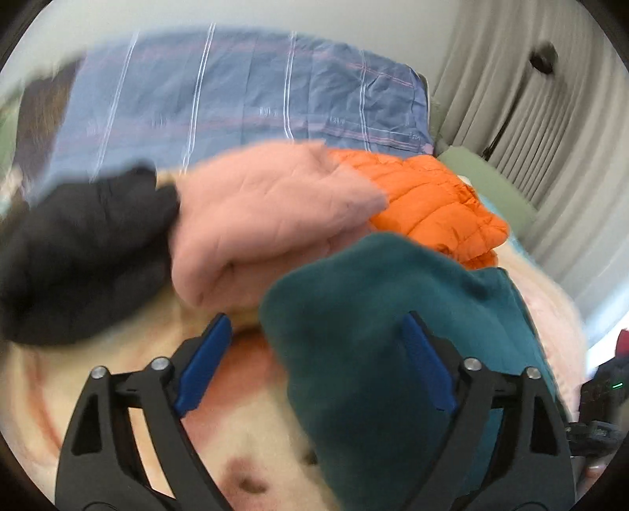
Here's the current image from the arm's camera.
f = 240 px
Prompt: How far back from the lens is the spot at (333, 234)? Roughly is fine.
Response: 223 millimetres

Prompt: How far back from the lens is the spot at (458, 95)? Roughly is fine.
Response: 993 millimetres

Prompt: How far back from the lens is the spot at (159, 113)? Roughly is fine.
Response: 563 millimetres

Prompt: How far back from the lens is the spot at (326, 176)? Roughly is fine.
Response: 222 millimetres

